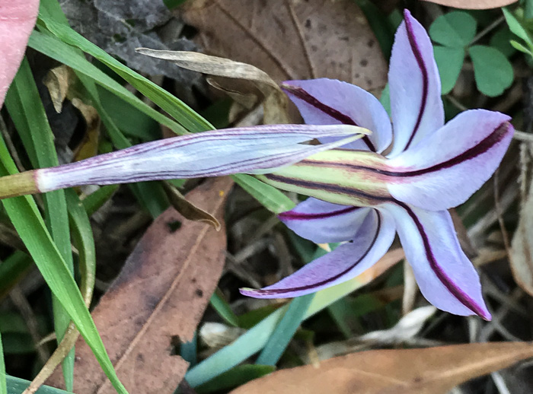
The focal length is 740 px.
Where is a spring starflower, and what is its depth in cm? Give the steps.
Position in the image: (392, 179)
Edge pixels: (355, 275), (422, 27)
Size in pixels = √((422 - 355)² + (275 - 27)²) = 257 px
True size ≈ 2.4 cm
Depth = focal length · true size / size in pixels = 740 · 2.4 / 257 = 6.9 cm
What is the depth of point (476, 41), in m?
0.093
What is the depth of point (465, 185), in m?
0.065
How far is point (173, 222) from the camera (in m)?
0.084
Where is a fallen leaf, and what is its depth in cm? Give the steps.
Position in the image: (232, 72)
Edge pixels: (138, 48), (287, 107)
Size in pixels = √((287 - 138)² + (107 - 48)²) = 160 px
True size ≈ 1.6 cm
Depth = focal length · true size / size in pixels = 740 · 1.6 / 160 = 7.4 cm
